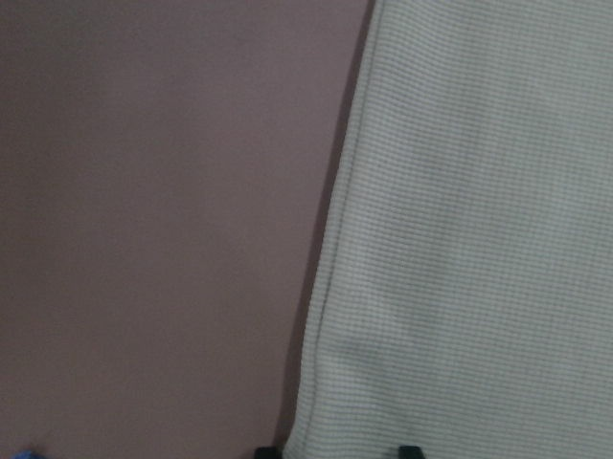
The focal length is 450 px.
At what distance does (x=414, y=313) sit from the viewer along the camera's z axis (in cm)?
15.1

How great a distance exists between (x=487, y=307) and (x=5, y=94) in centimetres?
17.8

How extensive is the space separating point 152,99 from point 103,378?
9.4 cm

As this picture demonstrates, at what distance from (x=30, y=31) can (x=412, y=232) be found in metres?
0.146

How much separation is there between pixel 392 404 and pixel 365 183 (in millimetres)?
75

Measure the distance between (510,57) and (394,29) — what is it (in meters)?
0.042

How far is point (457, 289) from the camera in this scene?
0.498 ft

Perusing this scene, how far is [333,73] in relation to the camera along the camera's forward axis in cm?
15.2

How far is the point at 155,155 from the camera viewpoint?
0.491 feet

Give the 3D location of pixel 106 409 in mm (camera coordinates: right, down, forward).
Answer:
(-66, 59, 147)

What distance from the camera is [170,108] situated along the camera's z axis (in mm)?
150

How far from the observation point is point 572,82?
154mm

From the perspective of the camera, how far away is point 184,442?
0.148 metres

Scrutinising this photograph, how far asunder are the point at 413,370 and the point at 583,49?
0.126 meters

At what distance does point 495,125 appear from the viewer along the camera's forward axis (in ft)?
0.503

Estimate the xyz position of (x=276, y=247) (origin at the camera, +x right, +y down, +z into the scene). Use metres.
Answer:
(-0.010, 0.005, 0.150)

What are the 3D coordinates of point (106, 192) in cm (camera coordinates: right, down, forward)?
(-6.7, -1.3, 14.9)

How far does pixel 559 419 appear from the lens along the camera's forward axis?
152 mm
